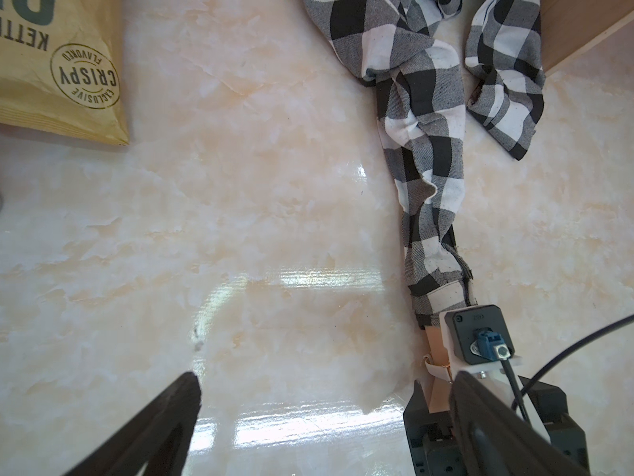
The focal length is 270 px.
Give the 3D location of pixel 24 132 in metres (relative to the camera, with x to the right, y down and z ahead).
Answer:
(-0.260, -0.088, 0.248)

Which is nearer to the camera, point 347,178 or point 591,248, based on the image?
point 347,178

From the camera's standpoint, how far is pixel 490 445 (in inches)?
2.99

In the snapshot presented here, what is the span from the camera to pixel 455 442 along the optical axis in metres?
0.173

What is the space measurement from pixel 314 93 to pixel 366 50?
0.070 metres

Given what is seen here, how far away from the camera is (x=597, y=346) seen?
0.349m

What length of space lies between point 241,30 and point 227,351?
322mm

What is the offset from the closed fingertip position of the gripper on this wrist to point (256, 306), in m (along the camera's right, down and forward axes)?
(-0.065, 0.014, 0.175)

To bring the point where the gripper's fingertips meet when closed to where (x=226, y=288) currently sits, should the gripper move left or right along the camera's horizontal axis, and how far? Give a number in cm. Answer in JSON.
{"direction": "left", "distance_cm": 9.3}

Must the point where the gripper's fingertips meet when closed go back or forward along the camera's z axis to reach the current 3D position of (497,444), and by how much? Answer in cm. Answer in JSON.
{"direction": "back", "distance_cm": 2.6}

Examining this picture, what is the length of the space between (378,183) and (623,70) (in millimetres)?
504

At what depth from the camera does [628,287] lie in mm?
373

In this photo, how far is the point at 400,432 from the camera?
0.284m

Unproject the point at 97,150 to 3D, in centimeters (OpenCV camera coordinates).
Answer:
(-20.5, -7.7, 25.8)

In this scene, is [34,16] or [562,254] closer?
[34,16]

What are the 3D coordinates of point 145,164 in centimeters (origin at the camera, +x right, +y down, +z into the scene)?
(-16.6, -6.7, 26.5)

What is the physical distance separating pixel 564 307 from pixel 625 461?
203 millimetres

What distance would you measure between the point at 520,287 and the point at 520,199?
11.2 cm

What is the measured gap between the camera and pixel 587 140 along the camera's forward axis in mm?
389

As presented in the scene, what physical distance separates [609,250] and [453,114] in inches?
13.35

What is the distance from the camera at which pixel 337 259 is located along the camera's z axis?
292 millimetres

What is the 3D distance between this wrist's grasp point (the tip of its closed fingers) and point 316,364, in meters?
0.193

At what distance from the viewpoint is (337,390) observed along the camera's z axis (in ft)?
0.907

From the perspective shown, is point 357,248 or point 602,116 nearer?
point 357,248

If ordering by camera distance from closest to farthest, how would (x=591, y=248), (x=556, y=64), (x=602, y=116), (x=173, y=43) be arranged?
(x=173, y=43)
(x=556, y=64)
(x=591, y=248)
(x=602, y=116)

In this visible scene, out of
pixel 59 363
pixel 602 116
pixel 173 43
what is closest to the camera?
pixel 59 363

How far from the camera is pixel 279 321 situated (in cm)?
27.3
